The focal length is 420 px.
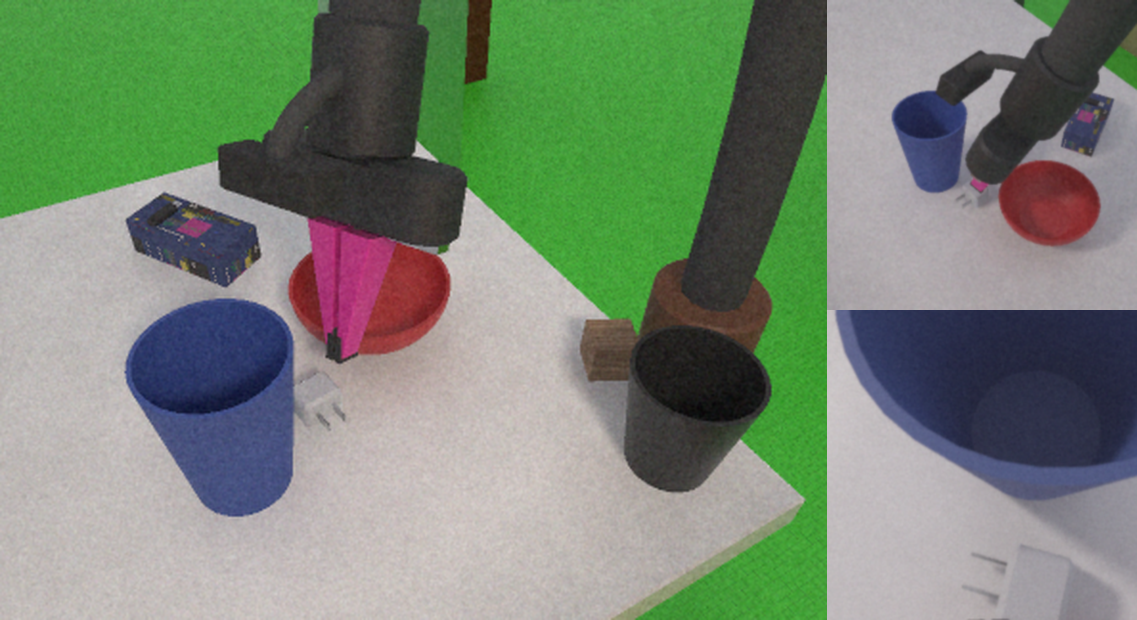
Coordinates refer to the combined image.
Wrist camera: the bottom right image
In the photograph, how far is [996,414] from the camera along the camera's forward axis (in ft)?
0.619

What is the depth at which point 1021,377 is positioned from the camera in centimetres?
19.2

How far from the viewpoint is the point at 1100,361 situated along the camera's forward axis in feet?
0.533

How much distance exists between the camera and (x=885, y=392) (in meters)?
0.076

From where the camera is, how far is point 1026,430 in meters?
0.186

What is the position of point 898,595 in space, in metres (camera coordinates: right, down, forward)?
(-0.036, 0.056, 0.179)

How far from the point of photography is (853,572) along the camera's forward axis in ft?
0.598

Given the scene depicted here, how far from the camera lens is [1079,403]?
18.7cm

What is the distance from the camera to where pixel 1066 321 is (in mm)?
156

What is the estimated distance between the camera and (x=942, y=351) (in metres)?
0.140
